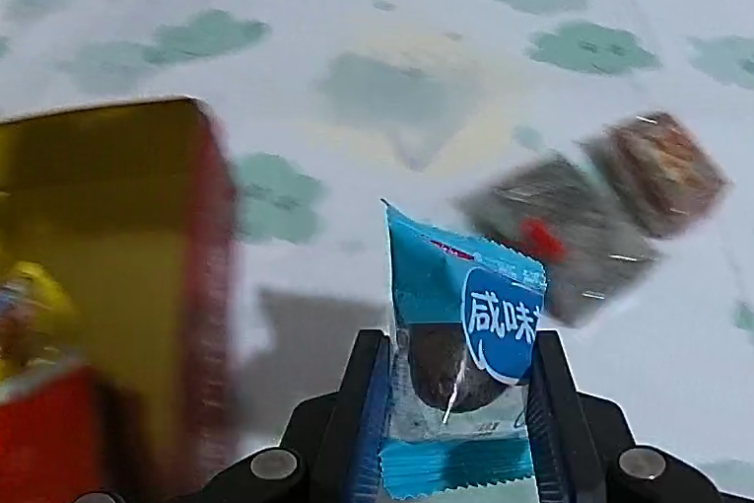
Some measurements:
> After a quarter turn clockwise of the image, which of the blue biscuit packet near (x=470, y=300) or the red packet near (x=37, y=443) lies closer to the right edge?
the blue biscuit packet
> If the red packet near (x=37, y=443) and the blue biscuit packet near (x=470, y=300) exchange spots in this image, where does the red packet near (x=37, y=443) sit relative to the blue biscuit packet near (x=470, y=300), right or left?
right
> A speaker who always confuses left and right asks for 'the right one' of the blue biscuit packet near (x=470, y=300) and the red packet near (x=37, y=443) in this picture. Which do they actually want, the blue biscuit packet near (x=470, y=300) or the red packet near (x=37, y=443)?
the red packet
